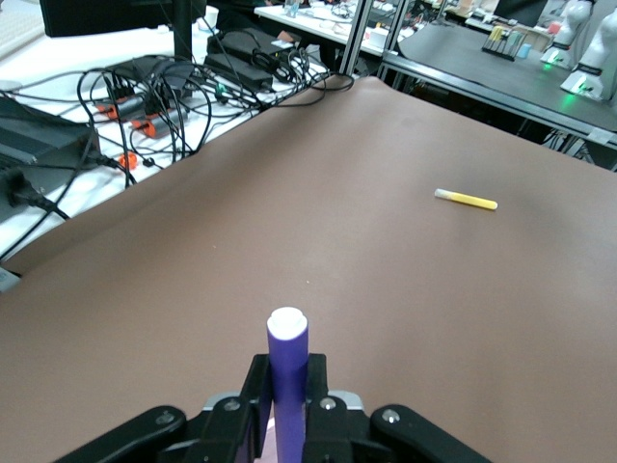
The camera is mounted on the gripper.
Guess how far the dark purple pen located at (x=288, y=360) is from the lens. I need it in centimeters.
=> Roughly 14.1cm.
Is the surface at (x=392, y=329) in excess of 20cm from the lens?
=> Yep.
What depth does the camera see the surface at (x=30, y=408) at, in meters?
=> Roughly 0.298m.
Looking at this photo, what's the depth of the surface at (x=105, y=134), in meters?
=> Roughly 0.627m.
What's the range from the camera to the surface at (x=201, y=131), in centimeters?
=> Roughly 70.8cm.
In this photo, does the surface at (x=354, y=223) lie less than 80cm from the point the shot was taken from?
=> Yep.
